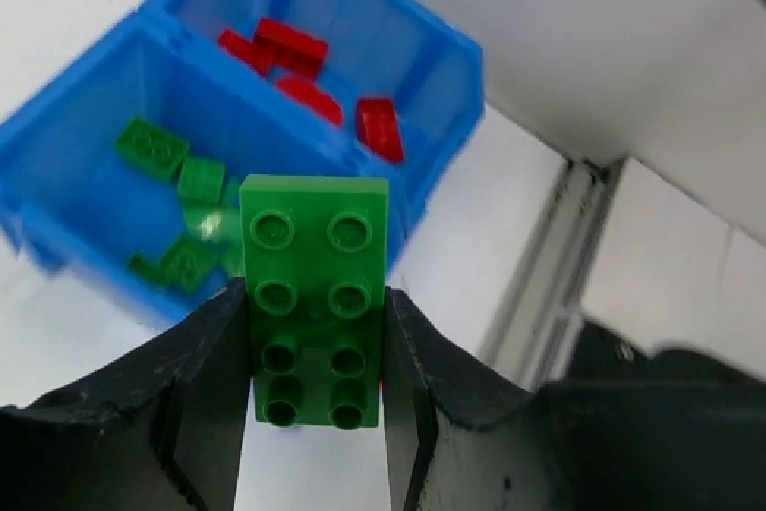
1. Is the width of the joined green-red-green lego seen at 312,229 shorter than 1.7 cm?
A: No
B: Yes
A
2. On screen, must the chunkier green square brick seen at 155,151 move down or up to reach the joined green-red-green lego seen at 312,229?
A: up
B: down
B
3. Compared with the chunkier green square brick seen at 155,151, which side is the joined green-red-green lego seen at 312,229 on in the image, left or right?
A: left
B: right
B
